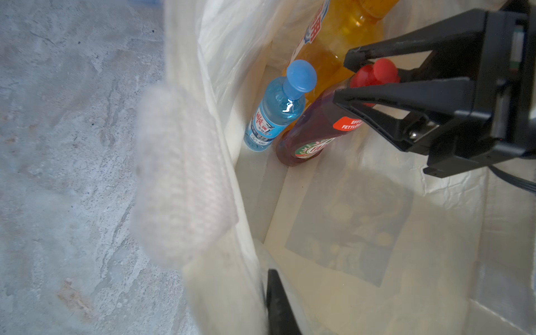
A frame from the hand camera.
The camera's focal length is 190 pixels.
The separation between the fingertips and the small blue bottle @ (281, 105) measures 16.0 cm.
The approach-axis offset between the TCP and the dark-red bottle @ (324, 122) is 12.4 cm.
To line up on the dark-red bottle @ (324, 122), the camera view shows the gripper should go up.
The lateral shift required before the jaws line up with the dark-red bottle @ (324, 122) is 6.0 cm right.
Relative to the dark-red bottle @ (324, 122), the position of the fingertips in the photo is lower.
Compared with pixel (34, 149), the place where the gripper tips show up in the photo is lower.
